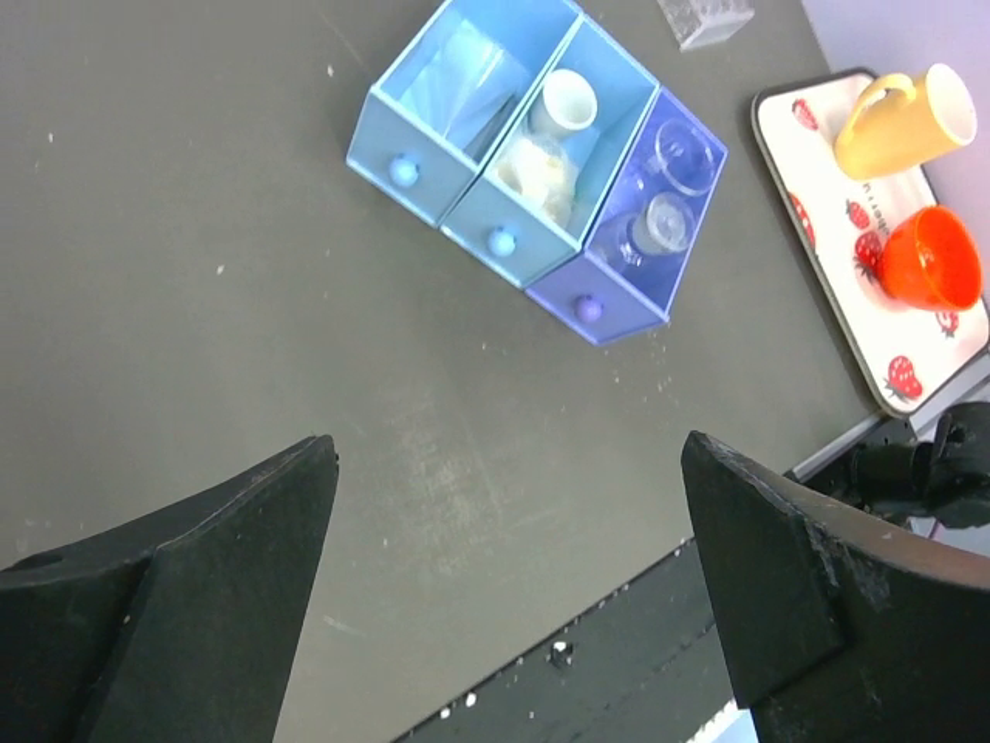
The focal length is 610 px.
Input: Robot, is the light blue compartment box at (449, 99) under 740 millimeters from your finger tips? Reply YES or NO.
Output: YES
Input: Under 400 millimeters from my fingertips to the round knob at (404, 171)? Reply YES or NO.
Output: YES
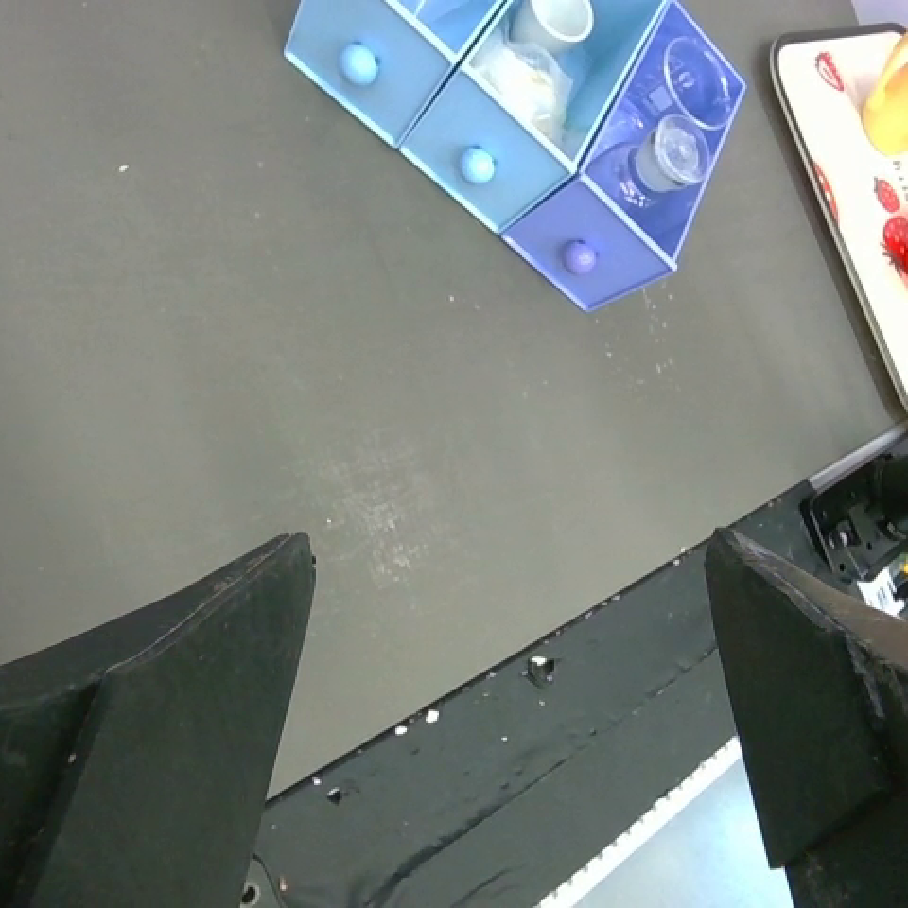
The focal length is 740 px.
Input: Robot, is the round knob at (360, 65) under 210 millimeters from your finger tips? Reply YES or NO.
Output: NO
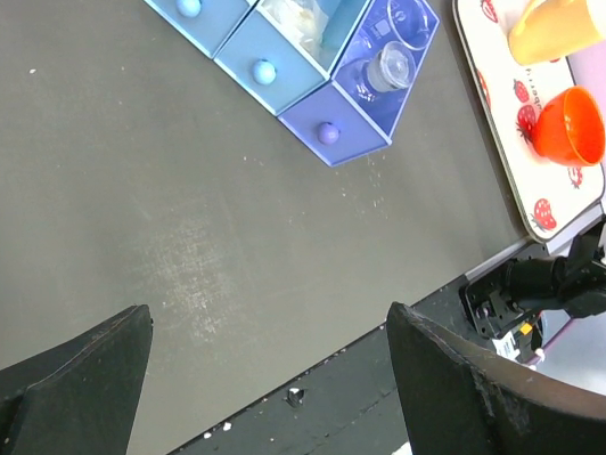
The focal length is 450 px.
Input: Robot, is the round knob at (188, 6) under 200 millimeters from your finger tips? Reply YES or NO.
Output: NO
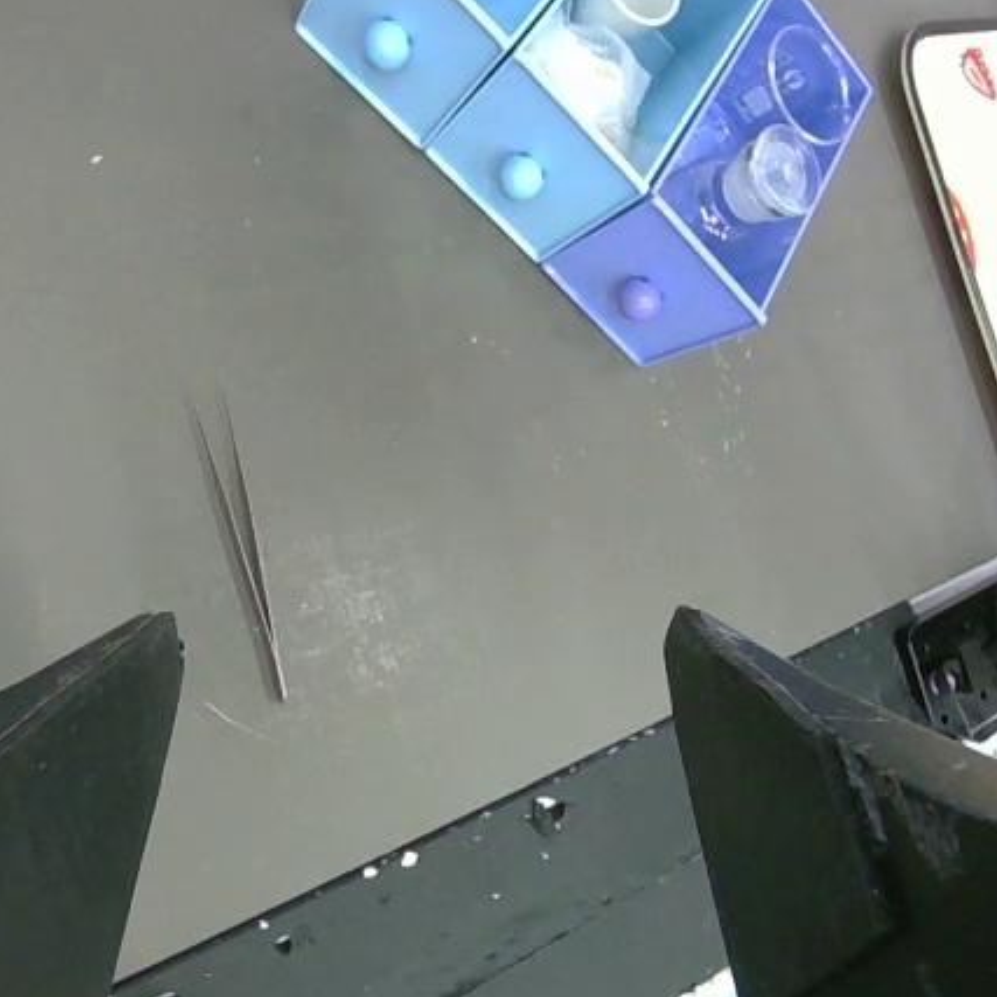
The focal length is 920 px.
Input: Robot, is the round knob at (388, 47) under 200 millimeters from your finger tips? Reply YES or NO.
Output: NO
